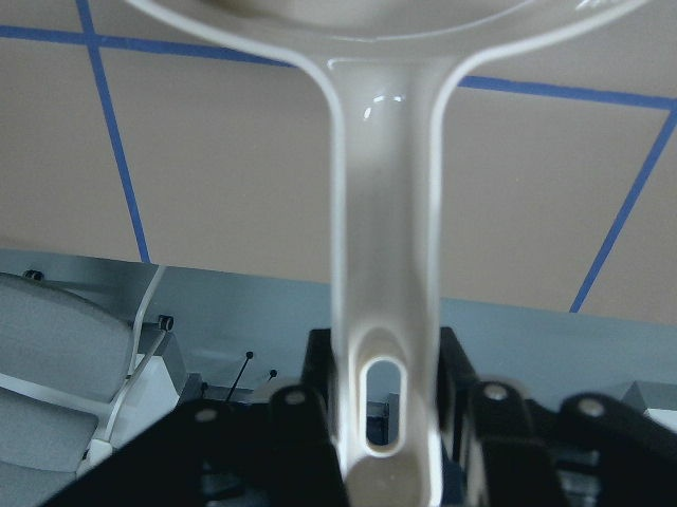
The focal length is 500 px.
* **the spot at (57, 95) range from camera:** 426 millimeters
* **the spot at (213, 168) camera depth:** 455 millimeters
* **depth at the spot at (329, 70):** 149 millimeters
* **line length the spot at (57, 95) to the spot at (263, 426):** 432 millimeters
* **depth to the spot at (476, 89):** 391 millimeters
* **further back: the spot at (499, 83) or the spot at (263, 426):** The spot at (499, 83)
